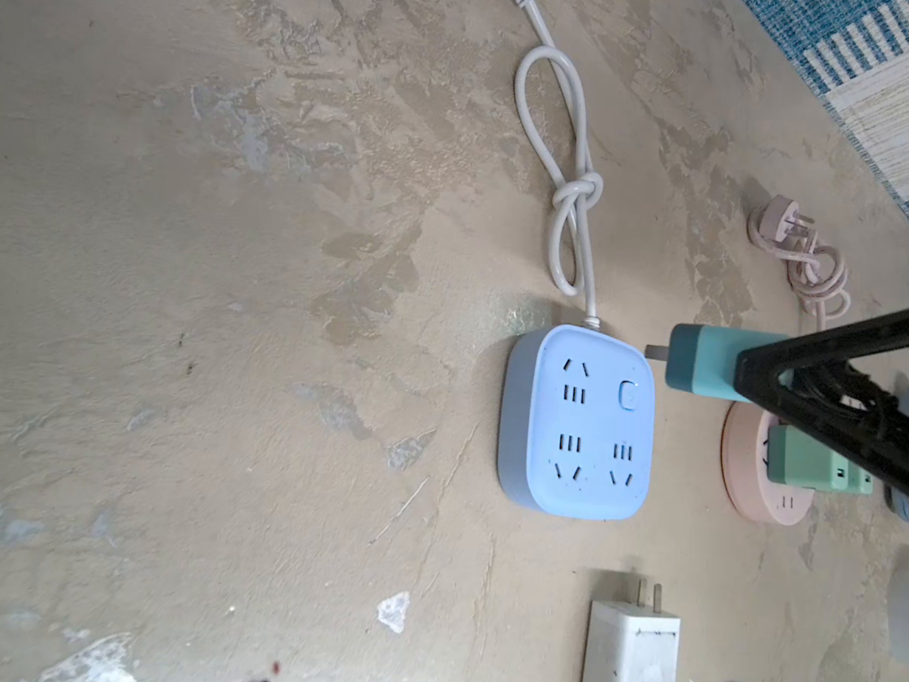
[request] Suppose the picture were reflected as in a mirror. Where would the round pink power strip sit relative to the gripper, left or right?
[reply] left
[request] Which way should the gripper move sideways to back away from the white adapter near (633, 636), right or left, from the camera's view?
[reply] left
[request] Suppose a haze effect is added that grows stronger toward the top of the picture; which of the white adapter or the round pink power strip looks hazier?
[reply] the round pink power strip
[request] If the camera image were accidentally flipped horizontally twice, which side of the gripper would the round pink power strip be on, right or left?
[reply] right
